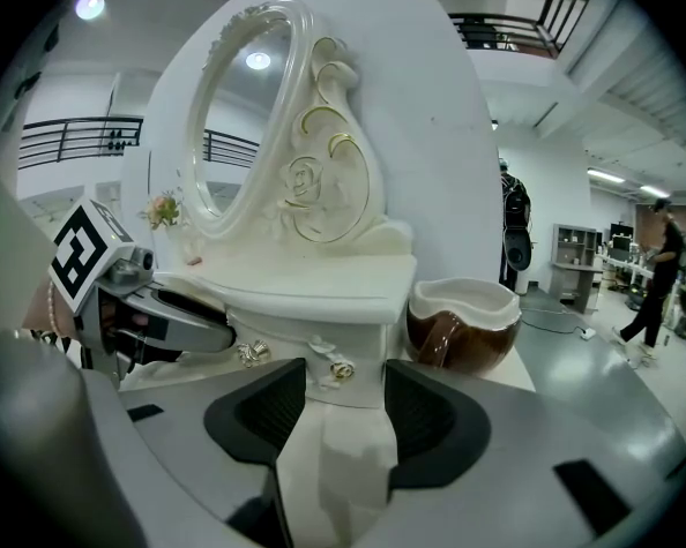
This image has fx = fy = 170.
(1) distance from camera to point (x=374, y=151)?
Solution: approx. 7.4 in
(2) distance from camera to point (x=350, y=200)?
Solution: approx. 7.3 in
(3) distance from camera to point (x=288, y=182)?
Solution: approx. 7.8 in
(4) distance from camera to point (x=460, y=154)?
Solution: approx. 6.1 in
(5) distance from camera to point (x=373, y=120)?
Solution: approx. 7.0 in
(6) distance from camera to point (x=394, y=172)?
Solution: approx. 7.3 in
